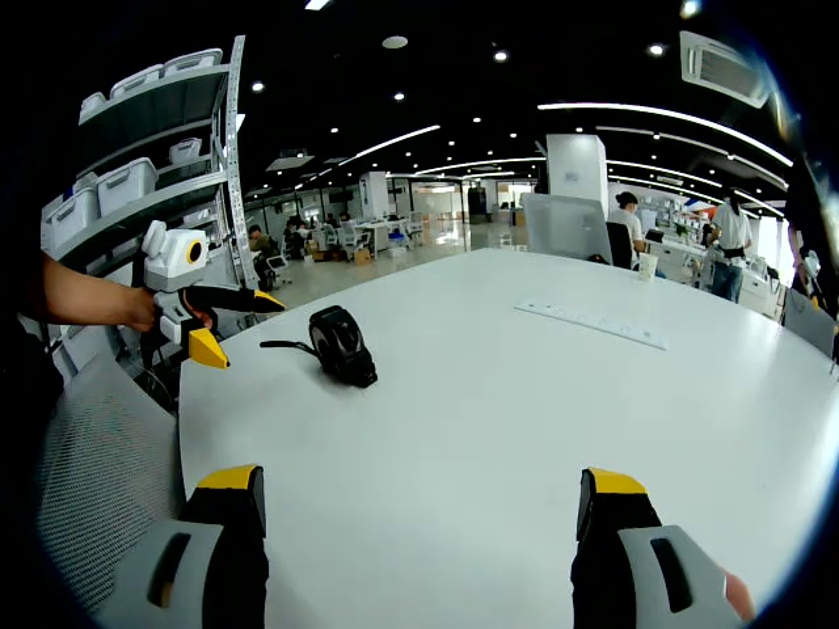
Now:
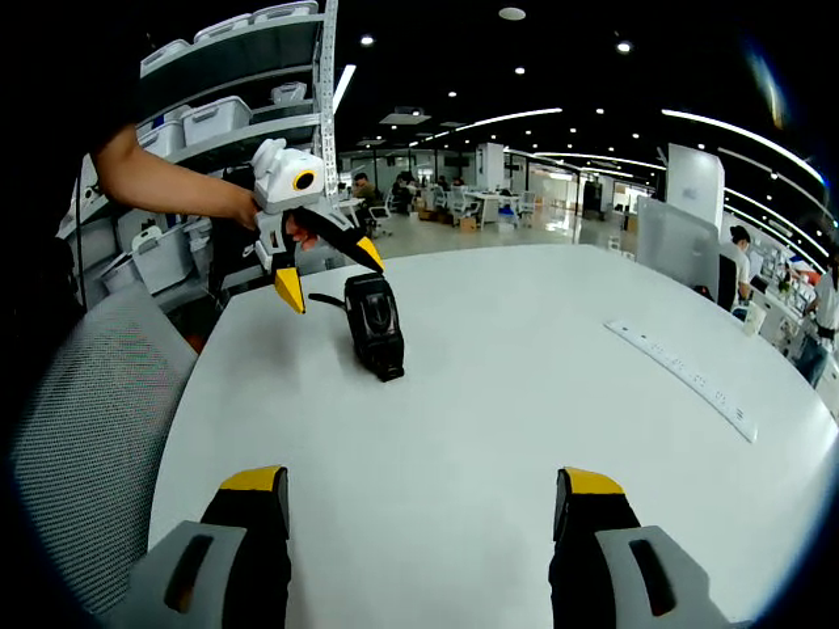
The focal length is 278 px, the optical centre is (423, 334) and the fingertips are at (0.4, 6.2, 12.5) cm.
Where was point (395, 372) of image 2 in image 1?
[372, 377]
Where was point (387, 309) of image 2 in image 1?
[355, 331]
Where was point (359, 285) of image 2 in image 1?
[326, 316]
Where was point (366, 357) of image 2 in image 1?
[343, 373]
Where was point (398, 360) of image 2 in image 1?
[371, 368]
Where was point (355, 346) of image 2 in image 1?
[327, 369]
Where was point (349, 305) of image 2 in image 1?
[318, 337]
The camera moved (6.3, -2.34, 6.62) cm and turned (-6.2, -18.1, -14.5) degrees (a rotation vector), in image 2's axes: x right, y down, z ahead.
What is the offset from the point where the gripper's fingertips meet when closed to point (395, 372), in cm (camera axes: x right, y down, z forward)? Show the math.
In image 1: (372, 377)
Lens distortion: small
With the camera's turn undone = (372, 377) rotated by (6.2, 18.1, 14.5) degrees = (455, 344)
Shift in x = 455 - 395 = 60 px
Pixels from centre = 455 - 423 = 32 px
Depth = (focal length * move right - pixels from centre * move ahead) / shift = (278 * 6.3 - 32 * 6.62) / 60 = (1751.4 - 211.84) / 60 = 1539.56 / 60 = 25.7 cm
Right of the camera = (x - centre x) * depth / focal length = (395 - 423) * 25.7 / 278 = -2.6 cm
Down from the camera = (y - centre y) * depth / focal length = (372 - 334) * 25.7 / 278 = 3.5 cm
Offset = (right, down, depth) - fingertips = (-2.6, 3.5, 25.7) - (0.4, 6.2, 12.5) = (-3.0, -2.7, 13.2) cm
Would the fingertips close on that exact spot? no
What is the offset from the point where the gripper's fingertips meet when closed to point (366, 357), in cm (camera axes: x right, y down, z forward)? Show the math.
In image 1: (343, 373)
Lens distortion: small
With the camera's turn undone = (343, 373) rotated by (6.2, 18.1, 14.5) degrees = (429, 332)
Shift in x = 429 - 366 = 63 px
Pixels from centre = 429 - 423 = 6 px
Depth = (focal length * move right - pixels from centre * move ahead) / shift = (278 * 6.3 - 6 * 6.62) / 63 = (1751.4 - 39.72) / 63 = 1711.68 / 63 = 27.2 cm
Right of the camera = (x - centre x) * depth / focal length = (366 - 423) * 27.2 / 278 = -5.6 cm
Down from the camera = (y - centre y) * depth / focal length = (357 - 334) * 27.2 / 278 = 2.3 cm
Offset = (right, down, depth) - fingertips = (-5.6, 2.3, 27.2) - (0.4, 6.2, 12.5) = (-6.0, -3.9, 14.7) cm
Would the fingertips close on that exact spot? no
